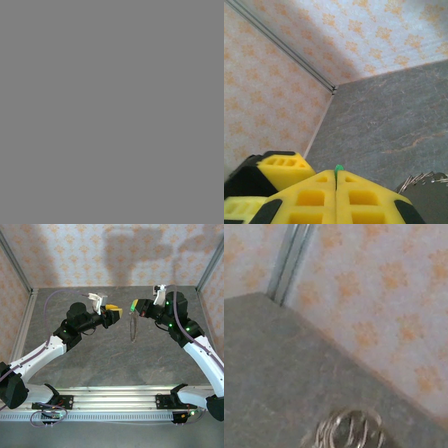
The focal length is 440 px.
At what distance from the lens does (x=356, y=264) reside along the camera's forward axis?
0.79m

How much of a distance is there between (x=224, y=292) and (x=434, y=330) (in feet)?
1.20

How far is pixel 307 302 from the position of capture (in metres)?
0.87

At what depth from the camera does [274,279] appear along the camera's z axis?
86.5 centimetres

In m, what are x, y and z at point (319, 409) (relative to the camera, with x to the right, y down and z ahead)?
(-0.023, 0.105, 0.640)

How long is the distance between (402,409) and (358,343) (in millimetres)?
167

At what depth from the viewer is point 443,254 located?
689mm

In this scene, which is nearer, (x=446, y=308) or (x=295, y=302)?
(x=446, y=308)

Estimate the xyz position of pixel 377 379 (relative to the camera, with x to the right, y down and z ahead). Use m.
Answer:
(0.073, 0.076, 0.760)

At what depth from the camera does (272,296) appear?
87.7 centimetres

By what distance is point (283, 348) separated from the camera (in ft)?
2.41

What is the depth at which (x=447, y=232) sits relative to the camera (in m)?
0.68

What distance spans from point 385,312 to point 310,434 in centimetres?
28.3

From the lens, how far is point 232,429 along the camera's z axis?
0.55 metres

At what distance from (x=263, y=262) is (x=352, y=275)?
0.546 ft

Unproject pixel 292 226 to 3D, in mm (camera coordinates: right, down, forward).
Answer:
(-77, -197, 812)

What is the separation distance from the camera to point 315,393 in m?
0.67

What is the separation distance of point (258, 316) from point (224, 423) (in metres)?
0.27

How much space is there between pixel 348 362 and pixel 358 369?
0.02 meters
